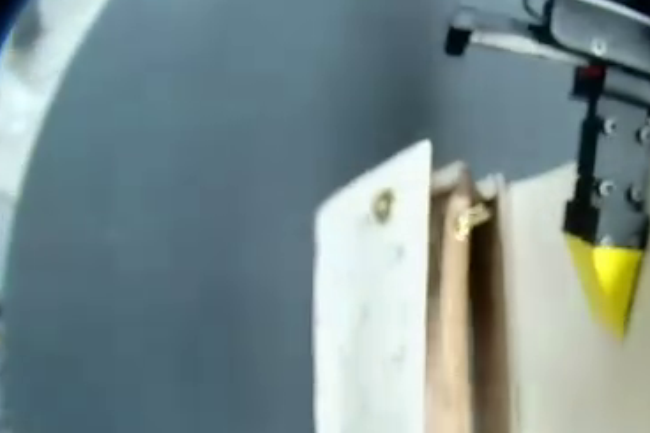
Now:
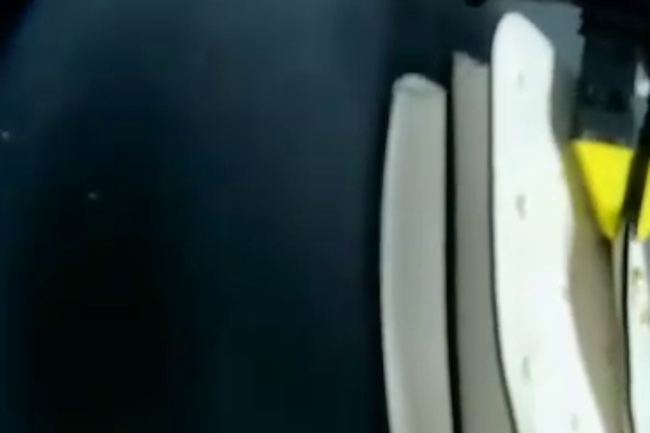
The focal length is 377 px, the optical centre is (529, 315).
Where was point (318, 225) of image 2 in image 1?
[267, 283]
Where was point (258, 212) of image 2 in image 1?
[239, 277]
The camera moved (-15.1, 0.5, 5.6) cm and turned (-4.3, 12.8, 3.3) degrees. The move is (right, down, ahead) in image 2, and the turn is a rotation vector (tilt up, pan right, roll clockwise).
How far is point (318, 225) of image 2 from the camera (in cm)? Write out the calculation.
In image 1: (267, 283)
Lens distortion: too large to triangulate
Estimated depth ≈ 10.7 cm
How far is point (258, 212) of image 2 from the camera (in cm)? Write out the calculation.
In image 1: (239, 277)
Lens distortion: too large to triangulate
Estimated depth ≈ 9.0 cm
